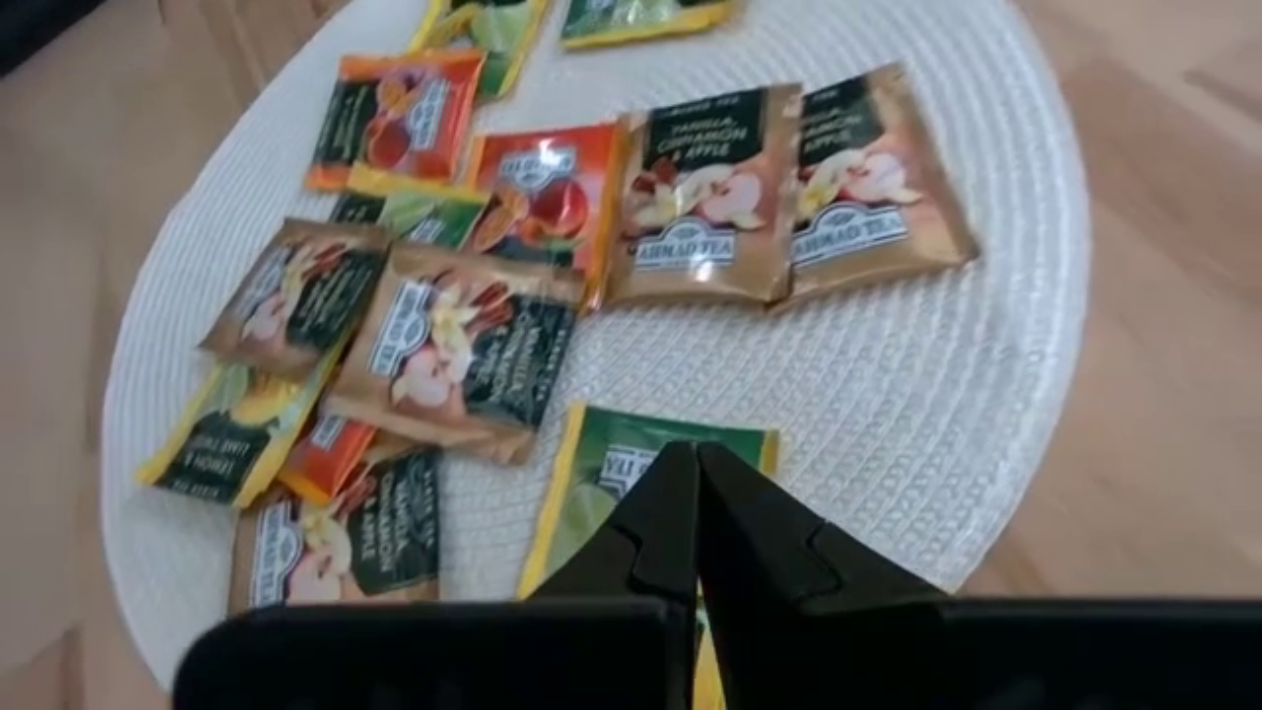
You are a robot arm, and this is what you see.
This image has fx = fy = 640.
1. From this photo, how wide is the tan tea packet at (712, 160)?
approximately 5.7 cm
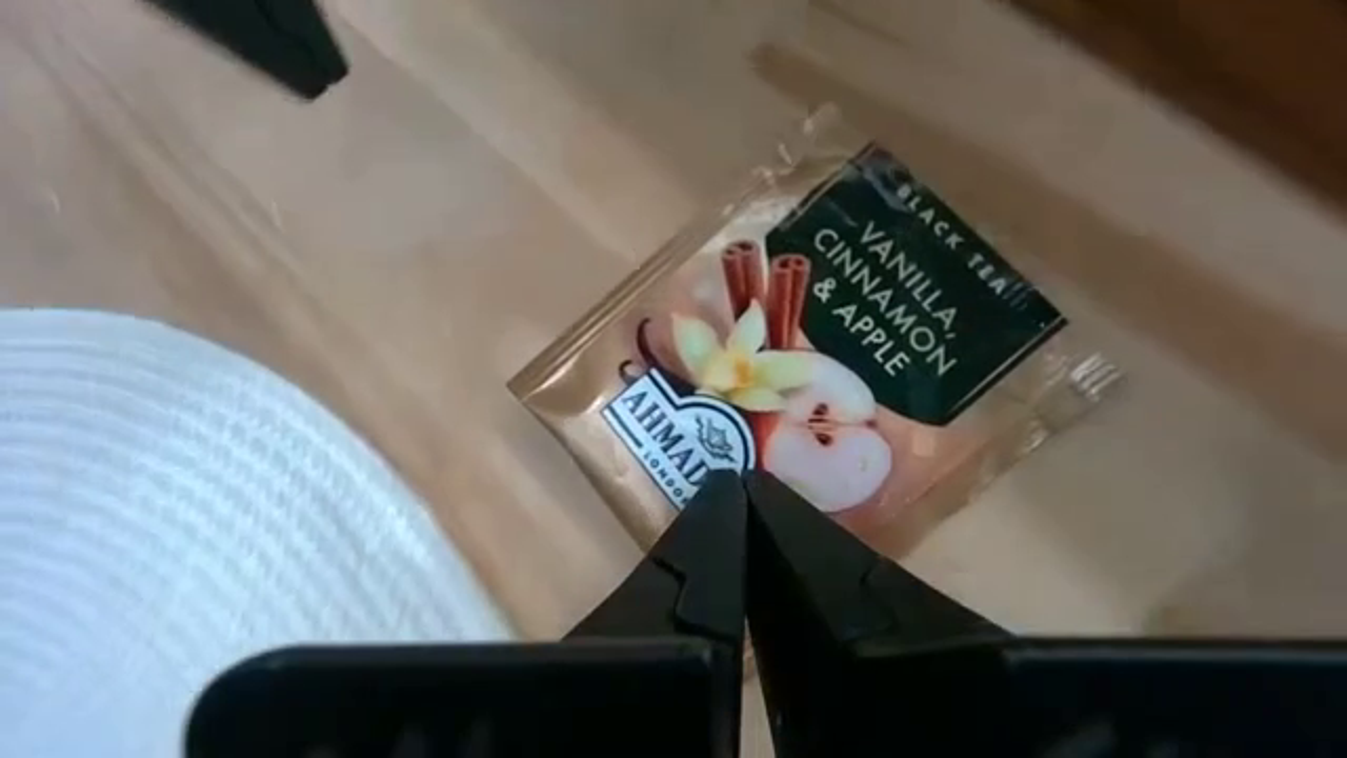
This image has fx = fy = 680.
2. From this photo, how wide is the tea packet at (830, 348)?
approximately 6.4 cm
